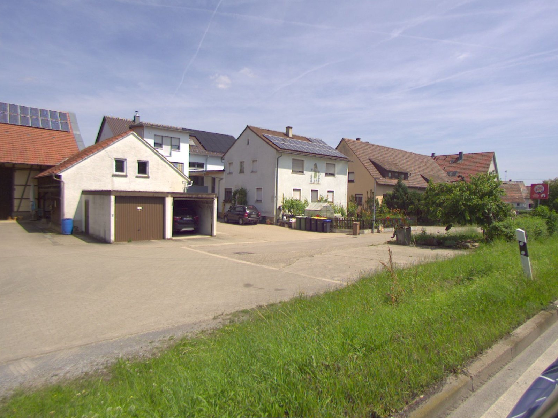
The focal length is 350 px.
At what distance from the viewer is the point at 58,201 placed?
820 inches

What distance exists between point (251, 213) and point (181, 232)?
9.74 m

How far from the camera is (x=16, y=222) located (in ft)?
88.0

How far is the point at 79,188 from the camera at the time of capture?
2094 centimetres

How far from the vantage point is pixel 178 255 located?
44.3ft

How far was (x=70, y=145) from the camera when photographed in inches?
1247

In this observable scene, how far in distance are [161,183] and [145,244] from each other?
8.74 m

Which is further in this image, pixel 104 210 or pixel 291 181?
pixel 291 181

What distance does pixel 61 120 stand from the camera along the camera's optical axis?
34043 millimetres

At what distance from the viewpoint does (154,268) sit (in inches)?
415

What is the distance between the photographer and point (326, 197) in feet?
119

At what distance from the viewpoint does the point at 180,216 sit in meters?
20.1

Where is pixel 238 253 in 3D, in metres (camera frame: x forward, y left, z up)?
(14.58, 1.72, -1.82)

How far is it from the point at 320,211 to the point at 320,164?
9.10 meters

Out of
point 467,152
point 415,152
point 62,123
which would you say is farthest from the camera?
point 467,152

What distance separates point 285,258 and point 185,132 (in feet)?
93.8

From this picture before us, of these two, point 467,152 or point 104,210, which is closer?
point 104,210

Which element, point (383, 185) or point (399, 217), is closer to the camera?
point (399, 217)

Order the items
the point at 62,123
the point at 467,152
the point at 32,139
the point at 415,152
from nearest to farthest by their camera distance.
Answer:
the point at 32,139 < the point at 62,123 < the point at 415,152 < the point at 467,152

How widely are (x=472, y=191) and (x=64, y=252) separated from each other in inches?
728

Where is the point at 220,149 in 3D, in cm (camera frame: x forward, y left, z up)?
(4211, 717, 694)

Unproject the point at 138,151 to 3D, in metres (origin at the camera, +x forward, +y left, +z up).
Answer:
(23.23, 9.50, 3.79)

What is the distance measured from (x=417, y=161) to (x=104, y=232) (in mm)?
49414
